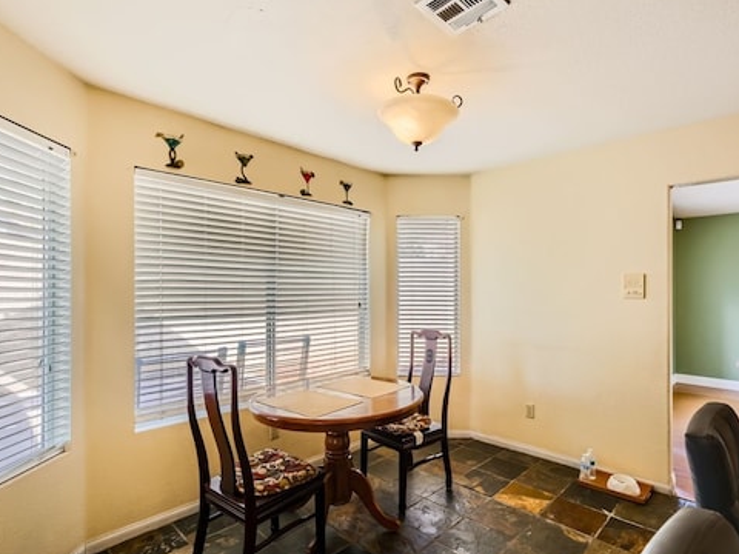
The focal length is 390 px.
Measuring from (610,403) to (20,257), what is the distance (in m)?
3.64

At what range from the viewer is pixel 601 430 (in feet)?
9.45

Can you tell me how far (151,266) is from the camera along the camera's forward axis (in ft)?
7.86

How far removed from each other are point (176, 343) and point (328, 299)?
1233 mm

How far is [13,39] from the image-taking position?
177cm

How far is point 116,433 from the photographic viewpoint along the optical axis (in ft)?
7.27

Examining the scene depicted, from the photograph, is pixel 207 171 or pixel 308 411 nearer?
pixel 308 411

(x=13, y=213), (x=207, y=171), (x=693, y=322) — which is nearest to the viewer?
(x=13, y=213)

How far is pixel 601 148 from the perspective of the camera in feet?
9.61

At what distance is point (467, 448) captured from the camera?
11.1 ft

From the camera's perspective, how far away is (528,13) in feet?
5.06

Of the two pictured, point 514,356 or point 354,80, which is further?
point 514,356

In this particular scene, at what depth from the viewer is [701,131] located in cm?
250

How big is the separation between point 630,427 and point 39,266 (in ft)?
12.2

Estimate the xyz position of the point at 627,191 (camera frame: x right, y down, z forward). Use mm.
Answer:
(1862, -610, 2795)

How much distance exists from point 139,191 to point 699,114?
3.42m

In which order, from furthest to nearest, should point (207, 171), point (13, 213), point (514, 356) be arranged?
point (514, 356) > point (207, 171) > point (13, 213)

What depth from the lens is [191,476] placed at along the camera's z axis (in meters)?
2.48

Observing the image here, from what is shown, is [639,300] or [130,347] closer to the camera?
[130,347]

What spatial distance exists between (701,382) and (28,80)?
7.85m

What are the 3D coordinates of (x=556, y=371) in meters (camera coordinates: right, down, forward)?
(1.52, 0.77, 3.12)

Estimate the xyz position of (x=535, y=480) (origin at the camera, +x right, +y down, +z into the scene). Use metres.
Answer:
(1.21, 1.49, 2.79)

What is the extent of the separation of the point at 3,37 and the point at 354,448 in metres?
3.27
